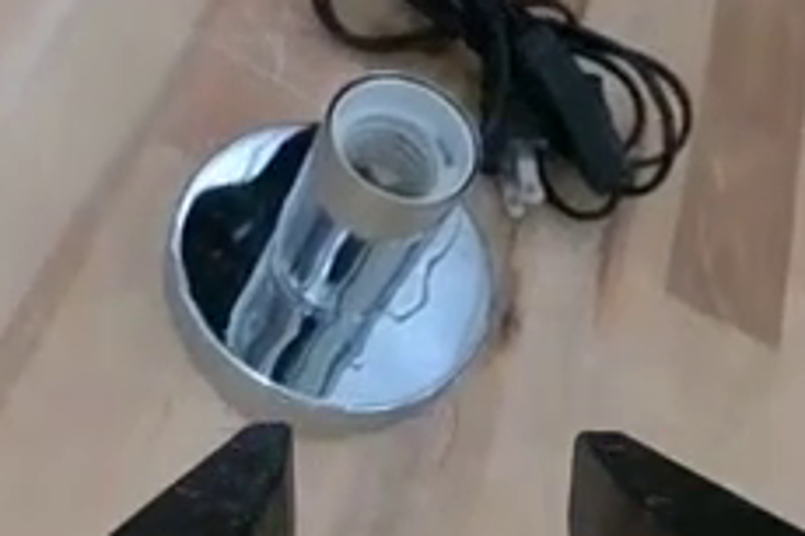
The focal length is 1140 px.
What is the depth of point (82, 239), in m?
0.32
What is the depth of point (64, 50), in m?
0.35
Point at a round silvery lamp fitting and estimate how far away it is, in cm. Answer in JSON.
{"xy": [330, 257], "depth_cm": 30.1}
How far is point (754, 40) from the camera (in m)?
0.44
